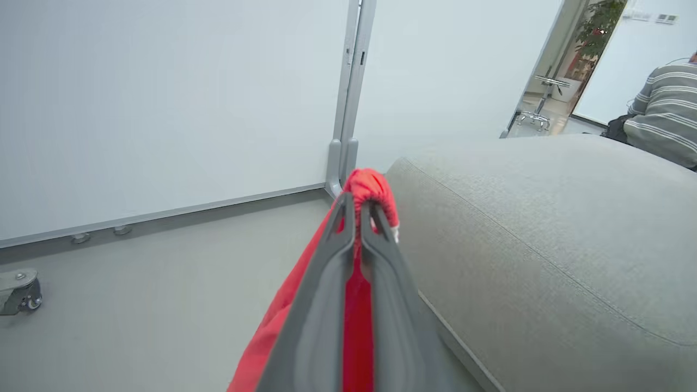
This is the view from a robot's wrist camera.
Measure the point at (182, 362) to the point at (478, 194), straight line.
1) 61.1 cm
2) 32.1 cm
1) 61.1 cm
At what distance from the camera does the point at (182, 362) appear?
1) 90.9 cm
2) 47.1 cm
2) 47.1 cm
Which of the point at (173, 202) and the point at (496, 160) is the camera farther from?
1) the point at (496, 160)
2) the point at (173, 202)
2) the point at (173, 202)
